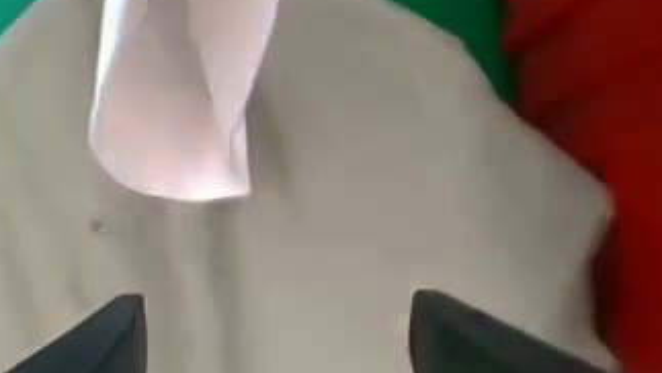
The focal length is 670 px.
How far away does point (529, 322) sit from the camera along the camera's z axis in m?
0.246

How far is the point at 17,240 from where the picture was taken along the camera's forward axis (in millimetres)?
242

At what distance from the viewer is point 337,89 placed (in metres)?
0.258

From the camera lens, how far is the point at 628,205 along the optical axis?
24.9 cm

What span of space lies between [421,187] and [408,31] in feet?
0.193

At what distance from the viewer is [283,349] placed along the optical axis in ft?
0.788

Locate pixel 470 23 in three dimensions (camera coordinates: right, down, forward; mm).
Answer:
(64, -77, 340)

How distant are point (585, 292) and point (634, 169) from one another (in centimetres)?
4.6

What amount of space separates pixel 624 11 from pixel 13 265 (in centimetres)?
23.6

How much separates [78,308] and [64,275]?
0.014 m

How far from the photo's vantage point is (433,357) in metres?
0.100

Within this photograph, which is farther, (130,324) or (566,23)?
(566,23)

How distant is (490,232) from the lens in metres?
0.251

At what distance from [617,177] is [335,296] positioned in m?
0.107

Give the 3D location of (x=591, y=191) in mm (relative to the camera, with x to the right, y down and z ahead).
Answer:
(92, 2, 259)

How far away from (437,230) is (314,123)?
2.34 inches

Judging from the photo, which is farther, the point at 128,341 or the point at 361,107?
the point at 361,107

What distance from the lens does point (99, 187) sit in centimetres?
25.1

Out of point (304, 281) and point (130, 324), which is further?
point (304, 281)

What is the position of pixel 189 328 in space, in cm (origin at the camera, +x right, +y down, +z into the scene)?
(-5.3, 5.3, 24.1)

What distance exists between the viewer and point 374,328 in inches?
9.59
